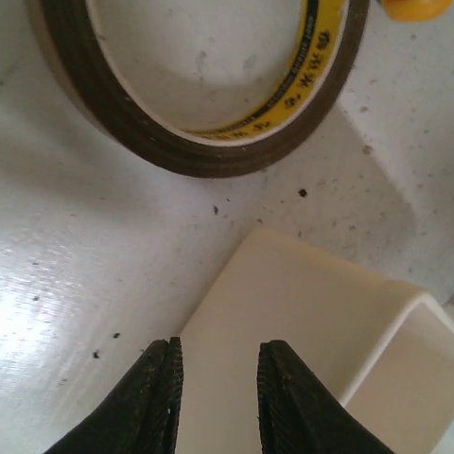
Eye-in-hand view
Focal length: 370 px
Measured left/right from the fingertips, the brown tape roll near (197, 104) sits 0.009 metres left.
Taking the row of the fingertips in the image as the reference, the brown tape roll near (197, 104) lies above it.
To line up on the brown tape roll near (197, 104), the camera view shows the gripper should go up.
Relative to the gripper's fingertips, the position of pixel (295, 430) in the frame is lower.
